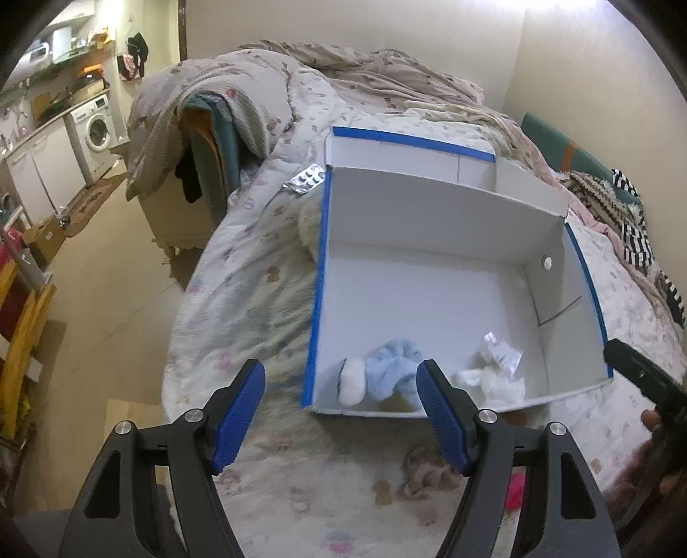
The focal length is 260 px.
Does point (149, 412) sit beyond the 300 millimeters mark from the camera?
Yes

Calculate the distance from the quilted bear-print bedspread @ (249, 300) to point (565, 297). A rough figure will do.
433 millimeters

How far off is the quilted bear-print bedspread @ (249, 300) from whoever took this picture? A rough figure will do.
326 millimeters

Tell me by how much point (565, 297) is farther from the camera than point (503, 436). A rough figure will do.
209 millimeters

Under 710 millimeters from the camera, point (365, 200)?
Yes

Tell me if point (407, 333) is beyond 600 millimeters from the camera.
No

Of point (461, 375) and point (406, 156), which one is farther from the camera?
Point (406, 156)

